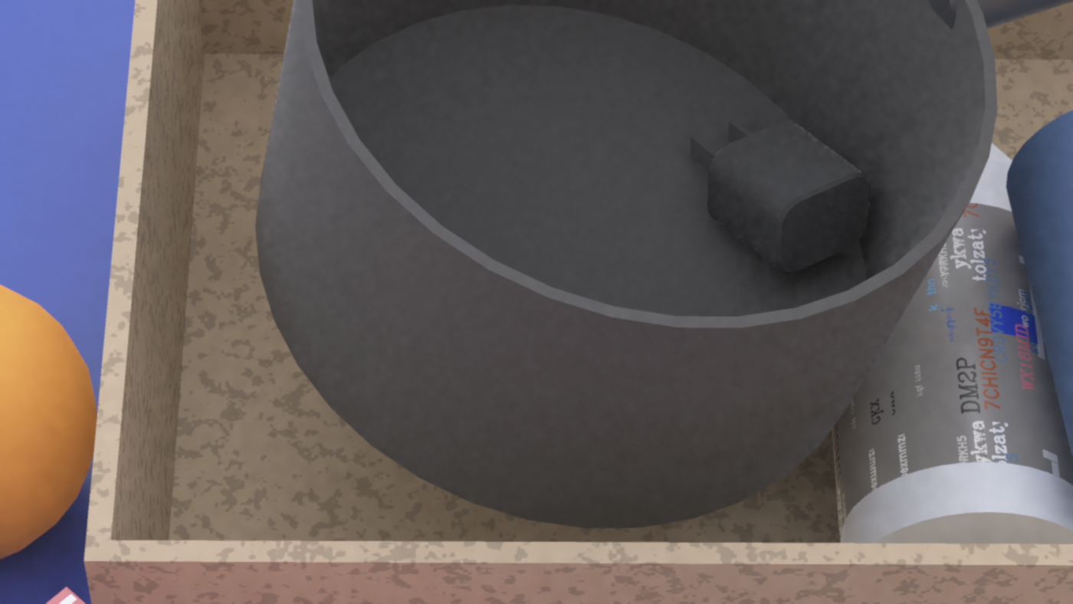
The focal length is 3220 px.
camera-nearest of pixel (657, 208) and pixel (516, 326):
pixel (516, 326)
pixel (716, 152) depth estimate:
33 inches
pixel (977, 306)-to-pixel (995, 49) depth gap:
5 inches
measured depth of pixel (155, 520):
33 inches
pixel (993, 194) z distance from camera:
34 inches
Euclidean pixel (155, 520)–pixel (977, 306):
9 inches
